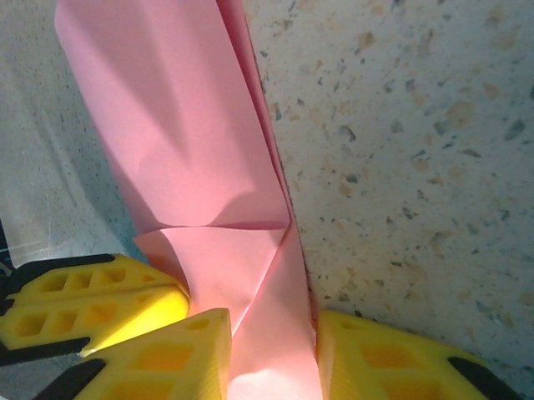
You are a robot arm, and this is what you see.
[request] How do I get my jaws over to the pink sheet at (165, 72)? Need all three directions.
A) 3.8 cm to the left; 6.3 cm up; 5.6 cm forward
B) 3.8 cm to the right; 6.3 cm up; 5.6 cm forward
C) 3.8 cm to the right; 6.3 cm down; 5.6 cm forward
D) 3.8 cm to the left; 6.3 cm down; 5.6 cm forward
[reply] A
